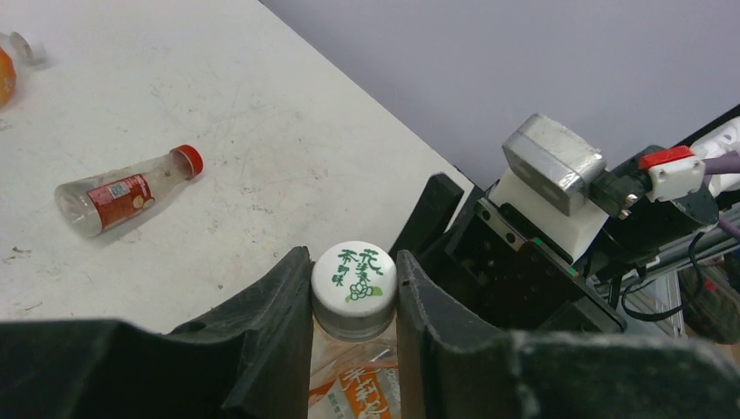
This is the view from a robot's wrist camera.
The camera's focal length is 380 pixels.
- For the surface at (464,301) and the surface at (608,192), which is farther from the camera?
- The surface at (464,301) is deeper.
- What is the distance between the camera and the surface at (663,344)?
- About 3.3 cm from the camera.
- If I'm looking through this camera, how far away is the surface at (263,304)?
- Maybe 8.9 cm.
